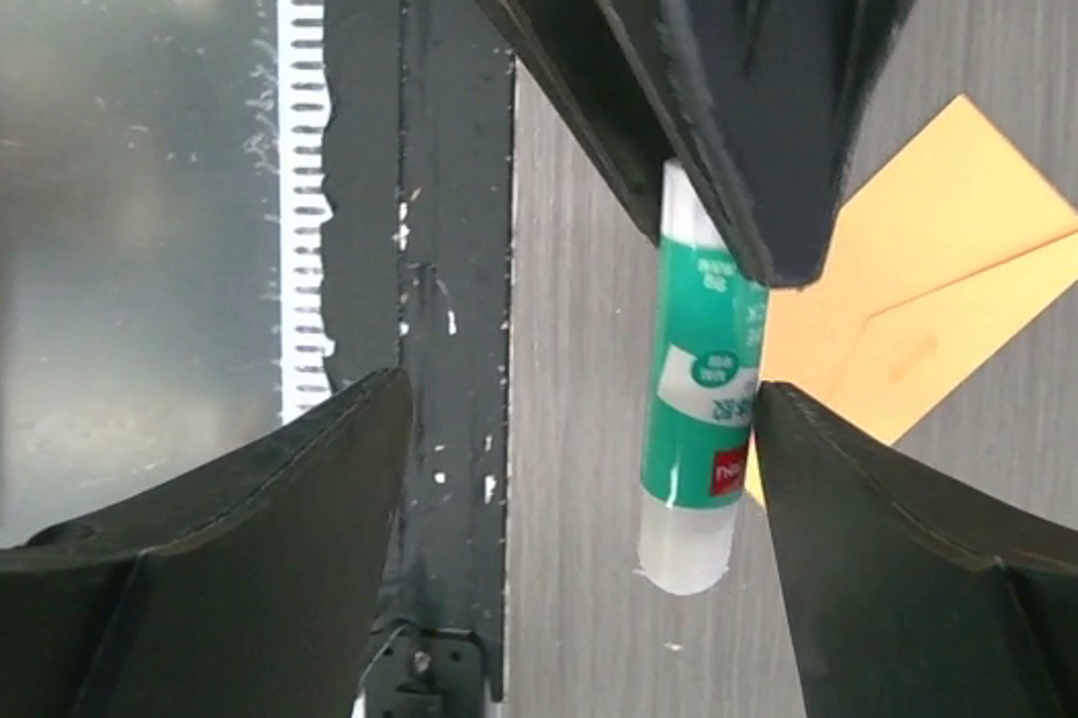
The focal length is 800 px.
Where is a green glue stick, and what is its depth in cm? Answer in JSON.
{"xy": [710, 316], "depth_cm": 13.1}
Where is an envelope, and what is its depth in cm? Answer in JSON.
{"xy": [956, 244], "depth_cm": 40.7}
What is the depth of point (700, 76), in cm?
9.7
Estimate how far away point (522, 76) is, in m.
0.42
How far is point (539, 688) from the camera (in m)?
0.46
